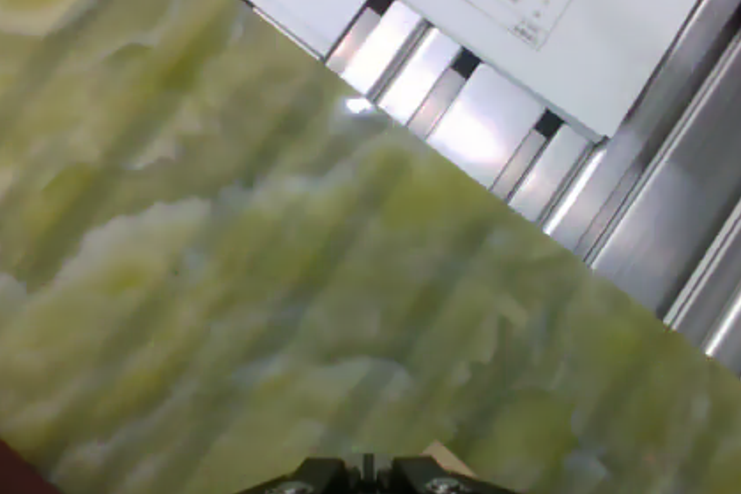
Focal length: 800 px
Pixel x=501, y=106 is 0.0 cm above the tabletop.
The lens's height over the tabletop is 29.9 cm.
